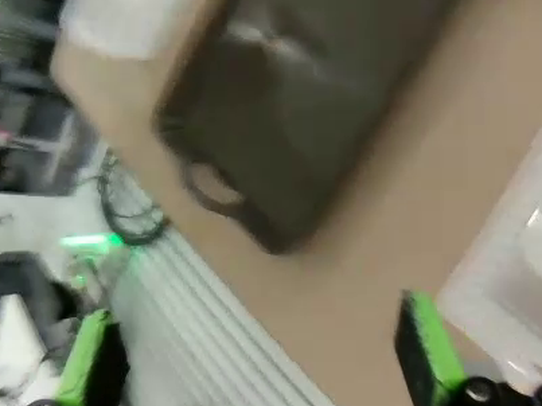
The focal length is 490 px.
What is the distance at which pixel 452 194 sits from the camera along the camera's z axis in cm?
38.6

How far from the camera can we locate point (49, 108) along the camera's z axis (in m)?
2.81

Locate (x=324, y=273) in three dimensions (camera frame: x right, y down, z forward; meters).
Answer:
(0.052, 0.068, 0.463)

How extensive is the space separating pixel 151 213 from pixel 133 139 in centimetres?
21.4

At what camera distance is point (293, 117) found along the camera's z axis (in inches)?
19.55

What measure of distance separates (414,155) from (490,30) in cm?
12.9

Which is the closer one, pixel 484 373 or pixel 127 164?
pixel 484 373

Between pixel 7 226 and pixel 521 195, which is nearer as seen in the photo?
pixel 521 195

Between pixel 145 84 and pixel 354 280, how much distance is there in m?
0.43

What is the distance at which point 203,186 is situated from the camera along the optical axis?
0.56m

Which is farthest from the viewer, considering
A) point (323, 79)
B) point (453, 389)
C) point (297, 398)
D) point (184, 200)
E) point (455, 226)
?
point (297, 398)

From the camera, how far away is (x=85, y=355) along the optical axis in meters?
0.12

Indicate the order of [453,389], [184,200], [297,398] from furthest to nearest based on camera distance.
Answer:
[297,398] > [184,200] > [453,389]

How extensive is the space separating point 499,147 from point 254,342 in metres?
0.48

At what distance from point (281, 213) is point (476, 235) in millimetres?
203

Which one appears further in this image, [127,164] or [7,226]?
[7,226]

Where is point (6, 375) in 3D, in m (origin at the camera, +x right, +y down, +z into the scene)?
(-0.715, 0.473, 1.133)

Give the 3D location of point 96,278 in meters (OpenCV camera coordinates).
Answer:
(-0.356, 0.156, 0.947)

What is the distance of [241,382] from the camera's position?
2.405 feet

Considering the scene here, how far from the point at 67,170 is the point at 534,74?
104.14 inches

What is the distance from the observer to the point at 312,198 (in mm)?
476

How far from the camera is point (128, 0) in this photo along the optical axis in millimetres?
665

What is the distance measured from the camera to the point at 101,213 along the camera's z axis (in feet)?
3.13
